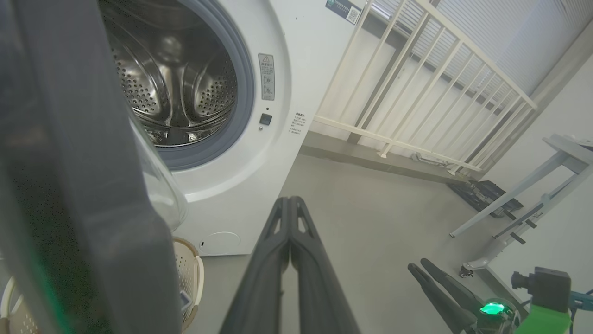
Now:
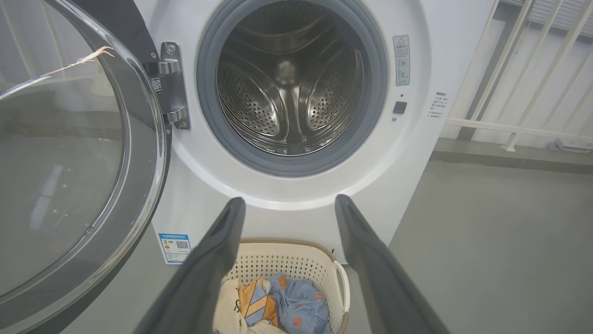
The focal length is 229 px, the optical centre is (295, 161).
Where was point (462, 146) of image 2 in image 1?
[349, 149]
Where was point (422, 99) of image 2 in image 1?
[284, 116]
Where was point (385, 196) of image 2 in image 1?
[251, 197]
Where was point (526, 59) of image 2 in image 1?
[405, 84]
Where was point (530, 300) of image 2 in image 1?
[366, 280]
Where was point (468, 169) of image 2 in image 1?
[349, 169]
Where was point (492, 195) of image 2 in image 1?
[361, 192]
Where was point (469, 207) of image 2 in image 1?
[341, 202]
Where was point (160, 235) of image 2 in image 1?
out of view
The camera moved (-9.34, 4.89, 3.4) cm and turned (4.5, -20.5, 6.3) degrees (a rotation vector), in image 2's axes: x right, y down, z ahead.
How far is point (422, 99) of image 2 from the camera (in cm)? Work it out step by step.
In image 1: (284, 116)
Lens distortion: small
Without the rotation = (284, 116) rotated by (-4.5, 20.5, -6.3) degrees = (364, 130)
Parallax in x = 364 - 422 = -58 px
Pixels from centre = 364 - 295 = 69 px
Depth = (focal length * move right - pixels from centre * move ahead) / parallax = (229 * (-9.34) - 69 * 3.4) / (-58) = (-2138.86 - 234.6) / (-58) = -2373.46 / (-58) = 40.9 cm
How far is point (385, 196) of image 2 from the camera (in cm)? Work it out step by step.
In image 1: (251, 197)
Lens distortion: small
Without the rotation = (251, 197) rotated by (-4.5, 20.5, -6.3) degrees = (339, 216)
Parallax in x = 339 - 385 = -46 px
Pixels from centre = 339 - 295 = 44 px
Depth = (focal length * move right - pixels from centre * move ahead) / parallax = (229 * (-9.34) - 44 * 3.4) / (-46) = (-2138.86 - 149.6) / (-46) = -2288.46 / (-46) = 49.7 cm
